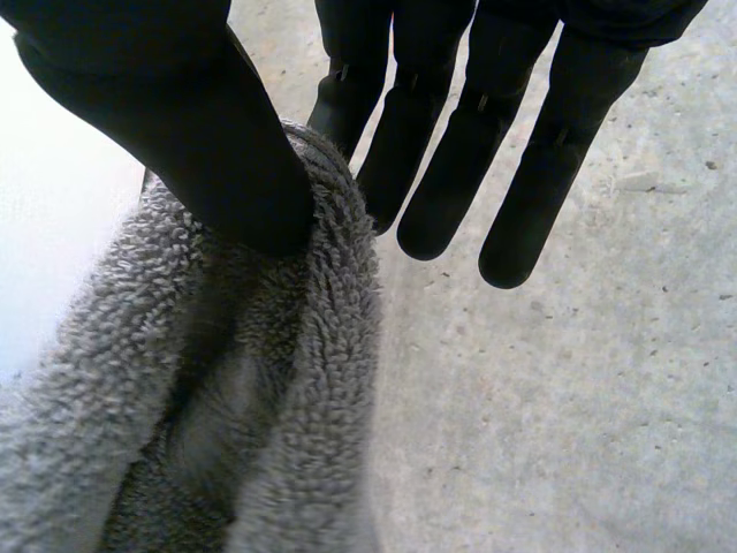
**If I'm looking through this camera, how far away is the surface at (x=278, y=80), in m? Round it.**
~0.71 m

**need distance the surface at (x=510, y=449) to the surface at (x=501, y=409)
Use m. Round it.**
~0.05 m

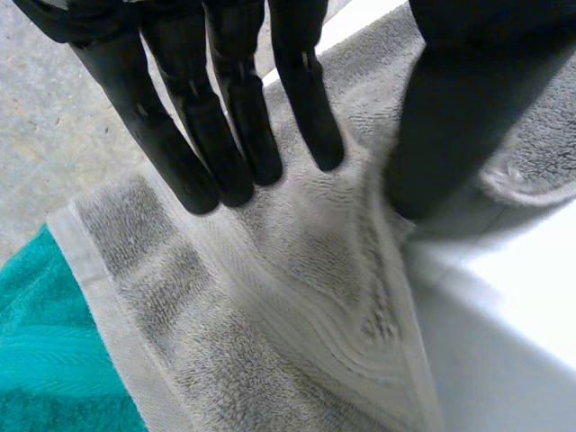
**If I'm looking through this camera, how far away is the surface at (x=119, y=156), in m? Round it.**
~0.57 m

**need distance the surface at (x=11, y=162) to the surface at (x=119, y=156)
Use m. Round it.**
~0.14 m

